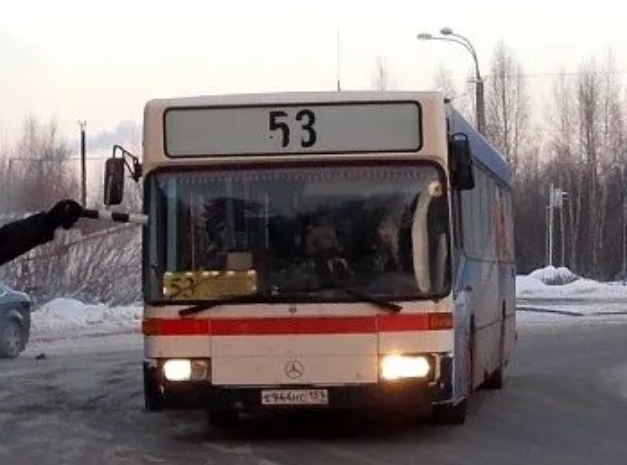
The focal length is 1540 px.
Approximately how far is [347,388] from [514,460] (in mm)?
1519

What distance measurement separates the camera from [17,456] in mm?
12516

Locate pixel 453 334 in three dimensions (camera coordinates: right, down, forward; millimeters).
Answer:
(1174, 858, 12866)

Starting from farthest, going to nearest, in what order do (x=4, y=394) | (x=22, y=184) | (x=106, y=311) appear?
(x=22, y=184), (x=106, y=311), (x=4, y=394)

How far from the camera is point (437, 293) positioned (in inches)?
501

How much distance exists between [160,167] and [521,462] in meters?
3.86

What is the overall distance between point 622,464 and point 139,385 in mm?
8744

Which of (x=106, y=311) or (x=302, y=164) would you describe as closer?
(x=302, y=164)

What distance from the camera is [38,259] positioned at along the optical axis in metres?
42.4

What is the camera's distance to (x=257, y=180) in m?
12.9

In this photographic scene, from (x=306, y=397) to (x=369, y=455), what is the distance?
743 millimetres

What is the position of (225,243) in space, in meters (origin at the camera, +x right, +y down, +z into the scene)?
(-0.73, 0.09, 12.75)

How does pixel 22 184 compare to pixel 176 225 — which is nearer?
pixel 176 225

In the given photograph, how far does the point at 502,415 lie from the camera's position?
51.3ft

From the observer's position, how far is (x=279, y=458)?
1214cm

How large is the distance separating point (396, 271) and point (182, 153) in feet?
6.75

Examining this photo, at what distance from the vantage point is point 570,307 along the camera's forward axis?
152 ft

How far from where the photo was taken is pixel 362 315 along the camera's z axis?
1261 centimetres

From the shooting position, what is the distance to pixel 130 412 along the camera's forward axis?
16076mm

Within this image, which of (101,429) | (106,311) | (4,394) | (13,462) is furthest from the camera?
(106,311)

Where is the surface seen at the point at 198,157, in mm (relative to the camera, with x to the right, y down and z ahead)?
(-965, -633, 12983)

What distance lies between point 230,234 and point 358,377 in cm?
159

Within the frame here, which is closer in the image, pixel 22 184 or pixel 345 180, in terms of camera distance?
pixel 345 180
